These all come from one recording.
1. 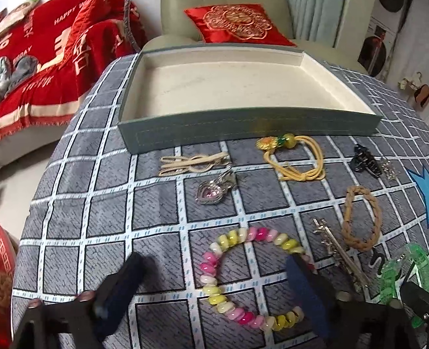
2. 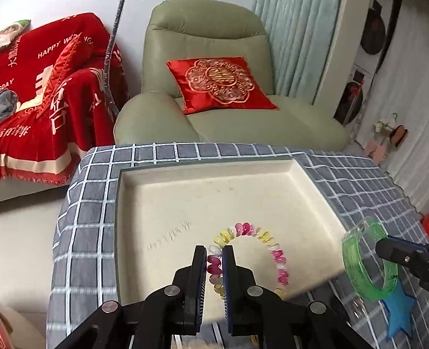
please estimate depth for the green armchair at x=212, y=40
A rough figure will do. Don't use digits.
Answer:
nine hundred sixty-six millimetres
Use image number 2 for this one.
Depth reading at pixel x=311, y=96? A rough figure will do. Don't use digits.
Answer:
one thousand eighty-nine millimetres
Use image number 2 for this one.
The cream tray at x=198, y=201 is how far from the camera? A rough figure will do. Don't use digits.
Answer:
two hundred seventy-four millimetres
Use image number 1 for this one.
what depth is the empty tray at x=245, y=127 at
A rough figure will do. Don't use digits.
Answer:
one hundred seventy millimetres
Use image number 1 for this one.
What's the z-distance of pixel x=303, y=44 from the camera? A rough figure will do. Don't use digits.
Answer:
seven hundred eighty-three millimetres
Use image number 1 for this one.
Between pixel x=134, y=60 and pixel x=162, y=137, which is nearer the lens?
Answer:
pixel x=162, y=137
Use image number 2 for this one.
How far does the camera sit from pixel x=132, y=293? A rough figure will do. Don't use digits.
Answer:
one hundred sixty-five millimetres
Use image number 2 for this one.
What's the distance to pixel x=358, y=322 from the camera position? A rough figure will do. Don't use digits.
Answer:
one hundred fifty-four millimetres
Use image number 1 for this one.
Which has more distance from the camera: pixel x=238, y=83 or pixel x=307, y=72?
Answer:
pixel x=307, y=72
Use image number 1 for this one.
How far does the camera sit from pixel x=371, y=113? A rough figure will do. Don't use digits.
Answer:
one hundred ninety-seven millimetres
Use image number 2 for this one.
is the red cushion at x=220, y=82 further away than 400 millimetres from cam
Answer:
yes
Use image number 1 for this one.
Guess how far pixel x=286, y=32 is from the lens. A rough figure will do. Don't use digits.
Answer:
nine hundred seventy-four millimetres
